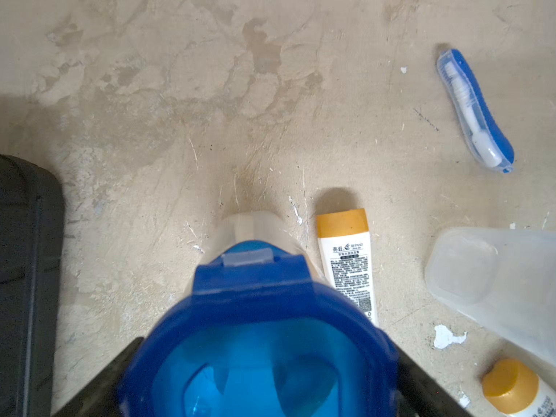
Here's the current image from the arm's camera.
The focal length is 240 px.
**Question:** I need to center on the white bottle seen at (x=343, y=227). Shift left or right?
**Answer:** Right

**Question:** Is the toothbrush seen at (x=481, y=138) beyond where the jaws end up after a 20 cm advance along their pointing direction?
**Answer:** No

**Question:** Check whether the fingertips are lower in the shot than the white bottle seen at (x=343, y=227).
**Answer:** Yes

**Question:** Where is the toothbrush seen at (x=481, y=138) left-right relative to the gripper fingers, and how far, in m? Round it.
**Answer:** 0.18 m right

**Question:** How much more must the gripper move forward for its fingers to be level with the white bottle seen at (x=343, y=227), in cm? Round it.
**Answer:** Around 11 cm

